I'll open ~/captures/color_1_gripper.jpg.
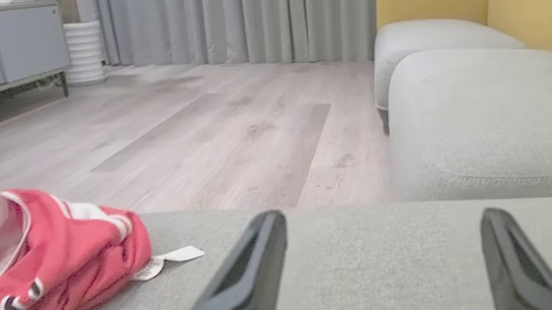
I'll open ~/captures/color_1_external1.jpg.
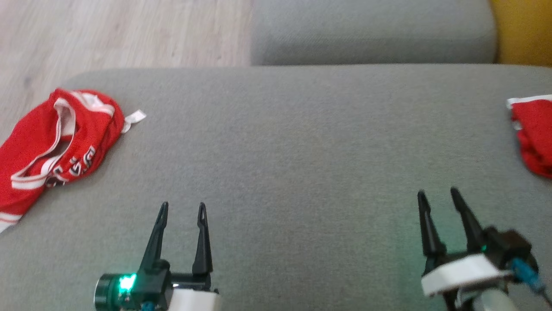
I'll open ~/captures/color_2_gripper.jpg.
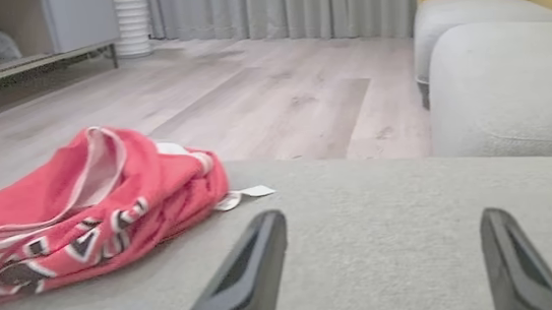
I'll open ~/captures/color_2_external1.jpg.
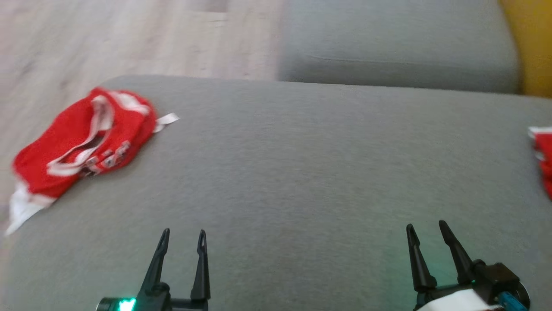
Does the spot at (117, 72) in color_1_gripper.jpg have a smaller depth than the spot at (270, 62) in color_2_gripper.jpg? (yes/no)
no
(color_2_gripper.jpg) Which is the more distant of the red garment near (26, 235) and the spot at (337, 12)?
spot at (337, 12)
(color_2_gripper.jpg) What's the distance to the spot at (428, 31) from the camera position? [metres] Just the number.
1.83
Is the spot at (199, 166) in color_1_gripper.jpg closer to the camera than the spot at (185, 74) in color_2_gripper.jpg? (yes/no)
yes
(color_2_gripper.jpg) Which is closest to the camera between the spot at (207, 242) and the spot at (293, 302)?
spot at (293, 302)
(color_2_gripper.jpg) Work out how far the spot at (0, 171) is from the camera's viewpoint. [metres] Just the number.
1.68
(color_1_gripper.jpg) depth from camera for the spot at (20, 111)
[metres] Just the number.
2.77
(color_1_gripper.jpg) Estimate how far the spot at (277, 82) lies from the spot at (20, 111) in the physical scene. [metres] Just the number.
1.30
